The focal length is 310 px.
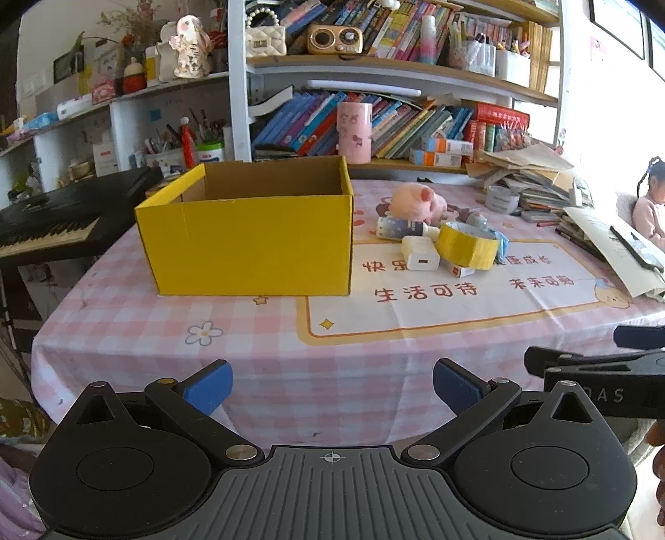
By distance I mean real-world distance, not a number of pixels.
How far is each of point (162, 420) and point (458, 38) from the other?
933 millimetres

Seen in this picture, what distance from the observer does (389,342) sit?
28.7 centimetres

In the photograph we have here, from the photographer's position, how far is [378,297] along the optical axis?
1.136 ft

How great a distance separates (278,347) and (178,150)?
81.2cm

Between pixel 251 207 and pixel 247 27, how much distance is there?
62.1 centimetres

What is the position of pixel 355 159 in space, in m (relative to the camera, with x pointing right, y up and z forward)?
(0.055, 0.318, 0.735)

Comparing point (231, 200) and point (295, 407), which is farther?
point (295, 407)

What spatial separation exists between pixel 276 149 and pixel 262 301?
0.58 metres

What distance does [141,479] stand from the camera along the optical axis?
1.73 inches

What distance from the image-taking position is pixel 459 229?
42.9 cm

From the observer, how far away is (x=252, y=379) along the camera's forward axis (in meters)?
0.28

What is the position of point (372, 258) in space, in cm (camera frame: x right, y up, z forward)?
(5.1, 3.6, 41.7)

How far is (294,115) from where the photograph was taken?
0.73 m

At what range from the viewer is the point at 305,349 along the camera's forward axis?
279mm

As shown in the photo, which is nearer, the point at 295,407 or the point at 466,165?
the point at 295,407

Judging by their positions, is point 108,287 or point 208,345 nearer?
point 208,345

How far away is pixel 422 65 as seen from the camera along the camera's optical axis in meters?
0.61

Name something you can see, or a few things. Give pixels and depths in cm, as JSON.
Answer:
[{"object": "yellow box", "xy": [249, 241], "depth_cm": 30.4}]
